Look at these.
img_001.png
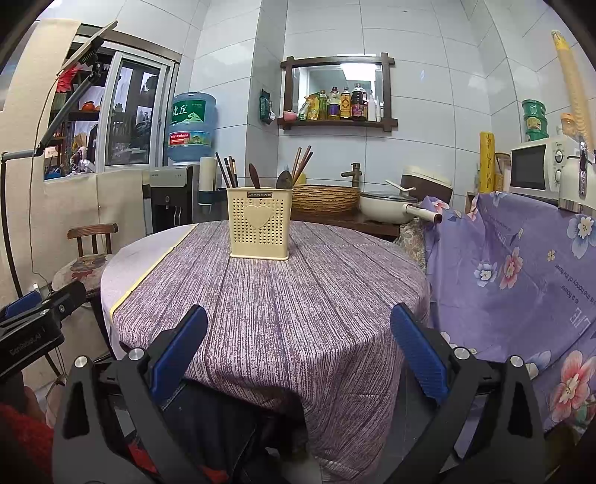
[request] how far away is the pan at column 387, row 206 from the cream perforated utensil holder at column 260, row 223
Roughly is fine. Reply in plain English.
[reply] I get 64 centimetres.
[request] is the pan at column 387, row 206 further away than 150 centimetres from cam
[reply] No
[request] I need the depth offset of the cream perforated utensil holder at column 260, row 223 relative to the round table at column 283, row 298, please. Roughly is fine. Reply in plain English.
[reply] 14 centimetres.
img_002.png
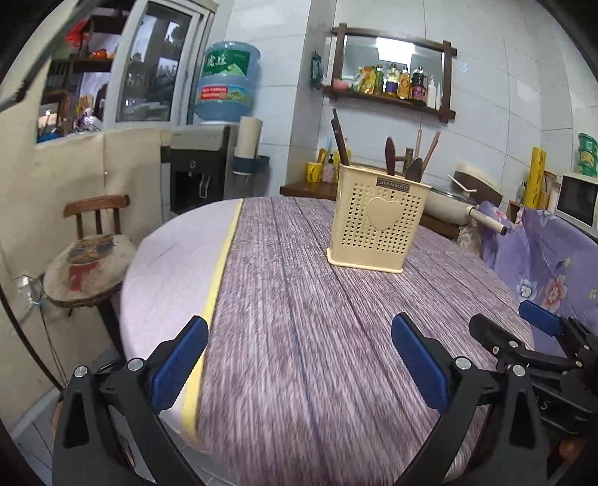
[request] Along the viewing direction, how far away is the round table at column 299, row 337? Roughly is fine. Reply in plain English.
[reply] It's about 22 centimetres away.
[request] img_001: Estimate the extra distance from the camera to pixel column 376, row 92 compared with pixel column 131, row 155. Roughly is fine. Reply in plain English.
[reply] Looks like 21 centimetres.
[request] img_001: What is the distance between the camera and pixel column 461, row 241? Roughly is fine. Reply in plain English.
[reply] That's 80 centimetres.
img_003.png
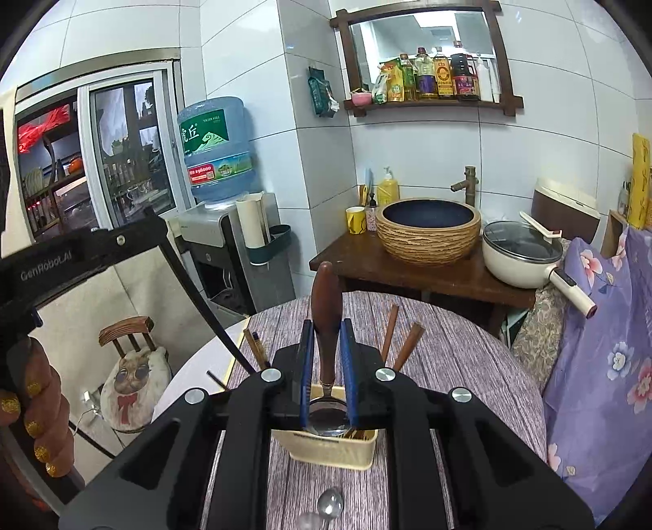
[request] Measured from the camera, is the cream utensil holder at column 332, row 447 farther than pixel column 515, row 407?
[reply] No
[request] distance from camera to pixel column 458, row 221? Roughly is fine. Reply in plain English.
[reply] It's about 85 centimetres away.
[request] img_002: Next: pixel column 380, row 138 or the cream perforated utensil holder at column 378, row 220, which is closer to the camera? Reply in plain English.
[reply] The cream perforated utensil holder at column 378, row 220, it seems.
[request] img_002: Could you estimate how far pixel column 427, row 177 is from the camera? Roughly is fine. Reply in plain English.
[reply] 114 centimetres from the camera.
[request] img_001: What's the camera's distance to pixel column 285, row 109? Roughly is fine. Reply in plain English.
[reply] Close to 139 centimetres.
